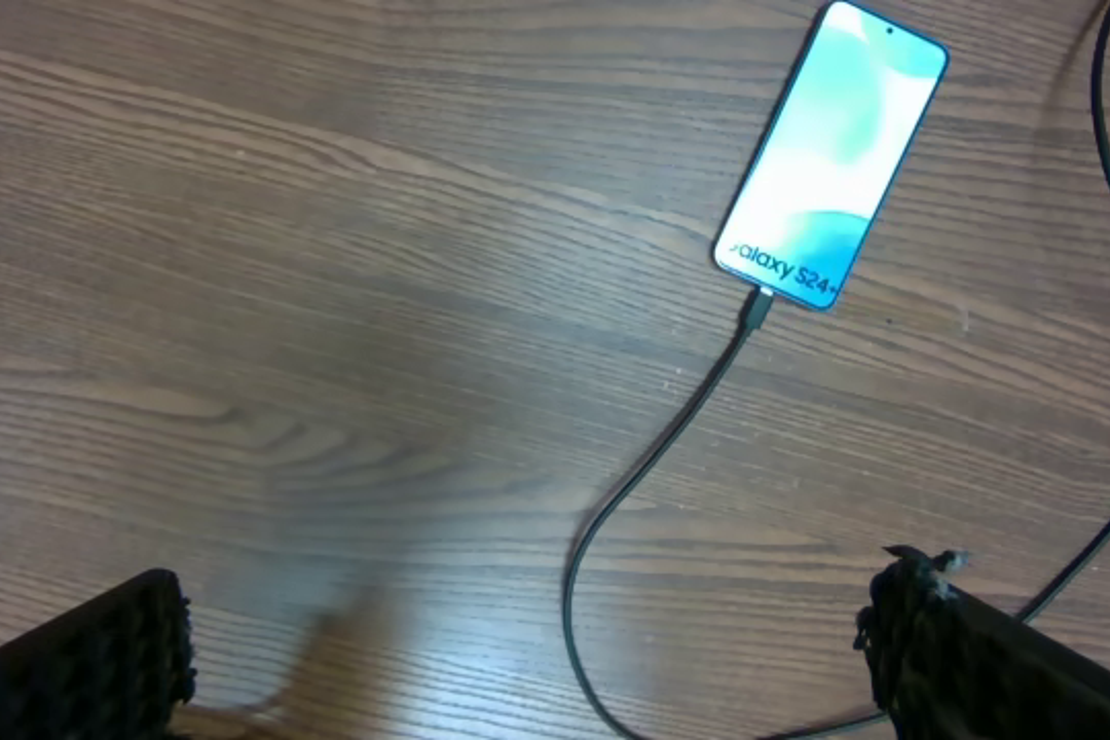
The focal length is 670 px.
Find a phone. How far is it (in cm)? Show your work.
Location: (870, 70)
Edge pixels: (770, 128), (890, 182)
Size in pixels = √((890 − 770)² + (182 − 128)²) = 132 px
Actual size ≈ 7.4 cm
Distance = focal length × actual size ÷ size in pixels = 670 × 7.4 ÷ 132 = 37.6 cm
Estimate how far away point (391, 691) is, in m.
0.399
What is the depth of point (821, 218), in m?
0.369
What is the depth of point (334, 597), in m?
0.391
